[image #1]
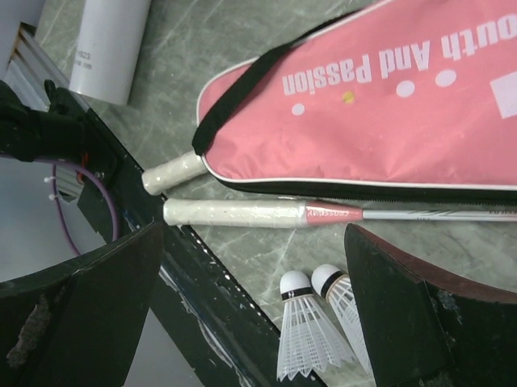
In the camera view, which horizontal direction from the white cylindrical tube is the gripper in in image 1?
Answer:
right
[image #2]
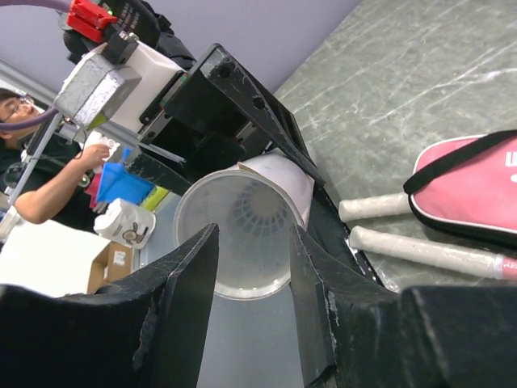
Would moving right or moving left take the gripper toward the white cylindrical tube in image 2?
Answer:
right
